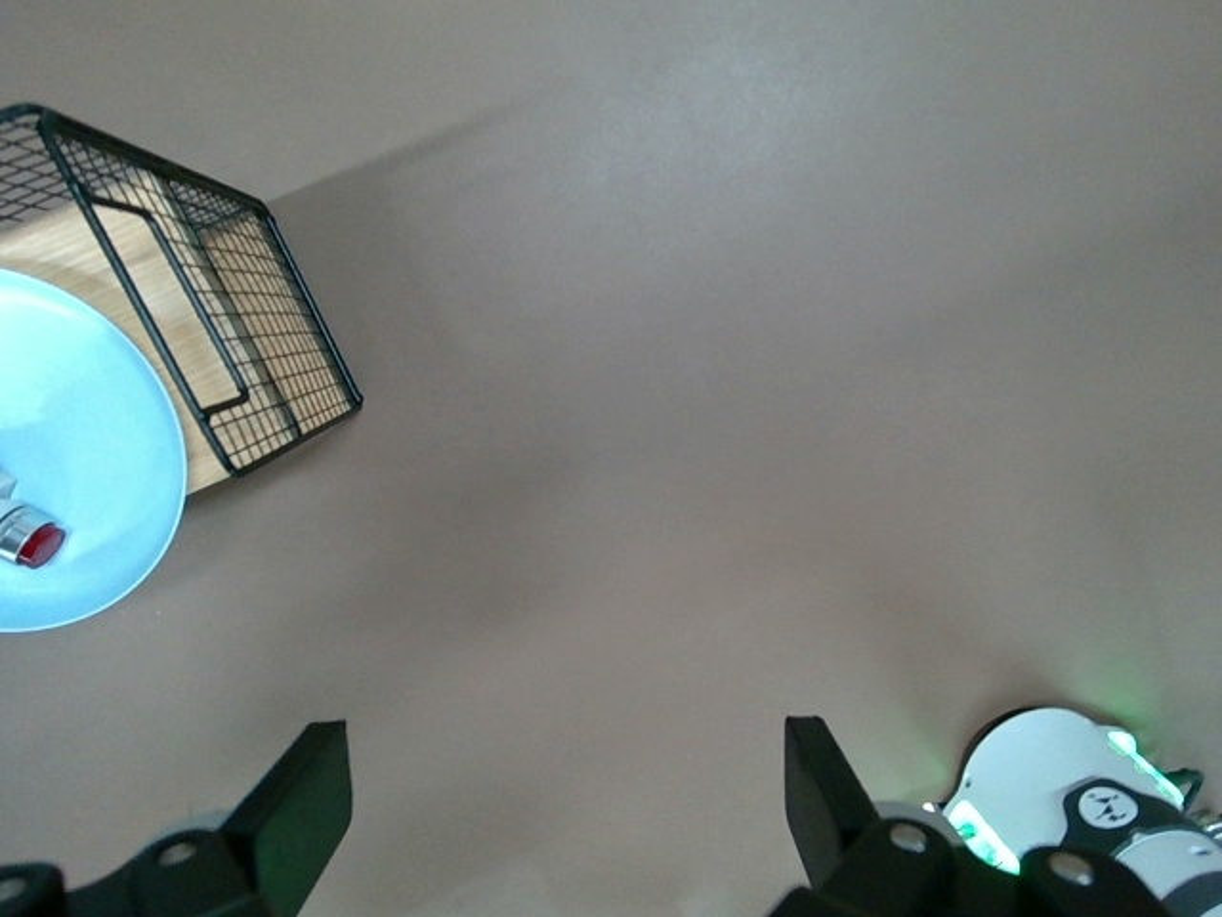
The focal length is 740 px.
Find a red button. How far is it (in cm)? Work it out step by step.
Position in the image: (44, 543)
Edges: (24, 564), (60, 527)
Size in pixels = √((60 - 24)² + (564 - 527)²) = 52 px
Physical size ≈ 2.6 cm
Distance from the camera = focal length × physical size / size in pixels = 740 × 2.6 / 52 = 37.0 cm
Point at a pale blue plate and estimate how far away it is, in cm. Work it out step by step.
Position in the image: (90, 434)
Edges: (93, 310), (93, 614)
Size in pixels = 614 - 310 = 304 px
Physical size ≈ 15.8 cm
Distance from the camera = focal length × physical size / size in pixels = 740 × 15.8 / 304 = 38.5 cm
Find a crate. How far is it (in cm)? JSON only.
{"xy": [184, 258], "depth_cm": 36.9}
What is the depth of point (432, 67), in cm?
50.7
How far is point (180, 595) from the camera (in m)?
0.568
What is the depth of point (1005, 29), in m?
0.540
